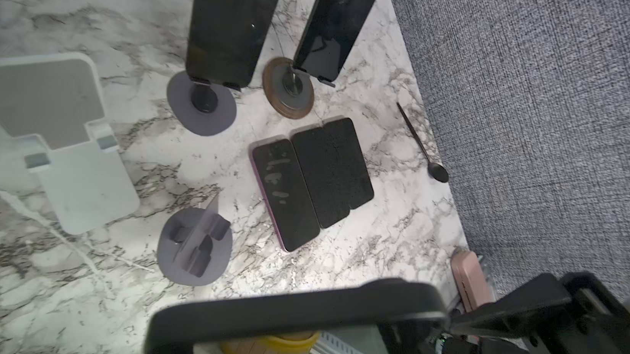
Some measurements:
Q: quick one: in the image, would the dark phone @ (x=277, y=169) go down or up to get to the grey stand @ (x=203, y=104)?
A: Up
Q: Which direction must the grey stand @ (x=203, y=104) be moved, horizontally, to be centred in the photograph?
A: Right
